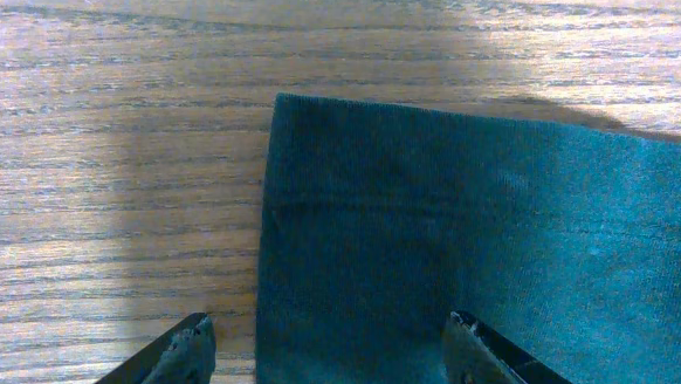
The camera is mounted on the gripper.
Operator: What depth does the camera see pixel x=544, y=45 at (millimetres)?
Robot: Roughly 101 millimetres
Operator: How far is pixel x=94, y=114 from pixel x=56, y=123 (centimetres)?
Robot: Roughly 0.9 centimetres
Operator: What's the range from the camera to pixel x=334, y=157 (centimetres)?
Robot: Roughly 9.7 centimetres
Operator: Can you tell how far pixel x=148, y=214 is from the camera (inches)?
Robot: Roughly 3.7 inches
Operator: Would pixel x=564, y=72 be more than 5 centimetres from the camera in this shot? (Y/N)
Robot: Y
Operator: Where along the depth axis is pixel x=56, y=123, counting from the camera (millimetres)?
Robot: Roughly 92 millimetres
